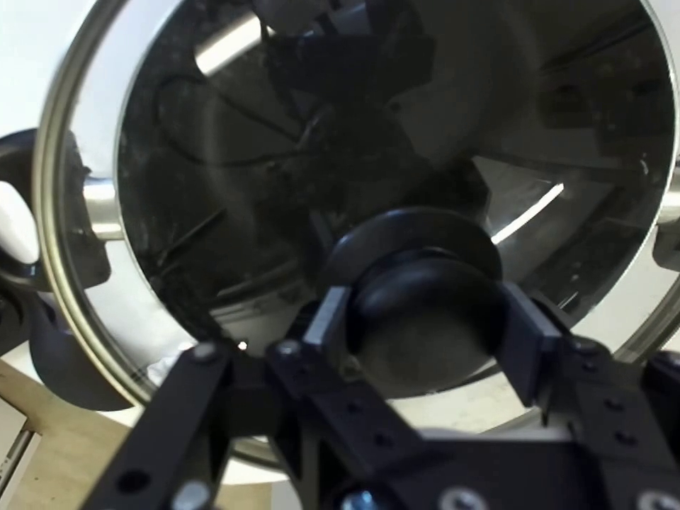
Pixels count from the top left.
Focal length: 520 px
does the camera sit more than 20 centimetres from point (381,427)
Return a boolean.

false

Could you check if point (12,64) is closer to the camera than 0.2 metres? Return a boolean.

false

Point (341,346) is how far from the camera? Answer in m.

0.12 metres

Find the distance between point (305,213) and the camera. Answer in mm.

191 millimetres

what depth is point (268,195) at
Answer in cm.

19 centimetres

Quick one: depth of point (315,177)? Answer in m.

0.18 metres

